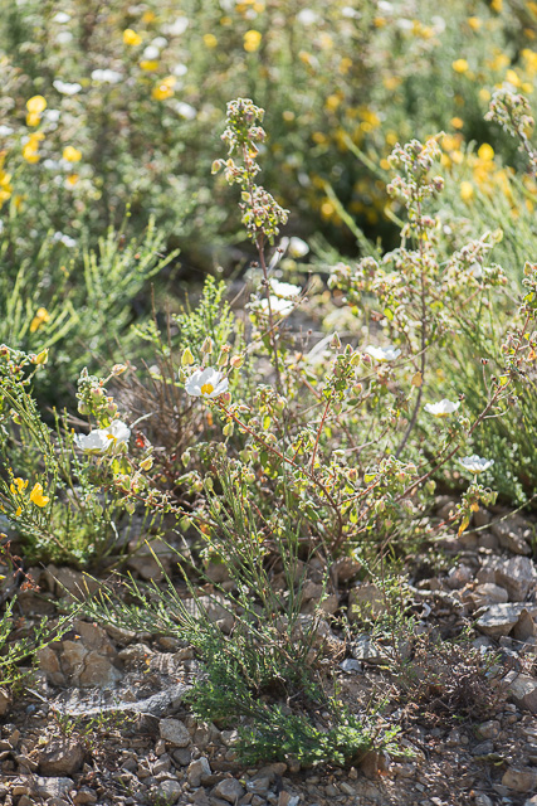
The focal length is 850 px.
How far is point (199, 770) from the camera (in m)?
1.727
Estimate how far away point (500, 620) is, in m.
2.064
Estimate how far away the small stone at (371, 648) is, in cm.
198.5
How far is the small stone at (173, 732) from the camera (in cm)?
180.3
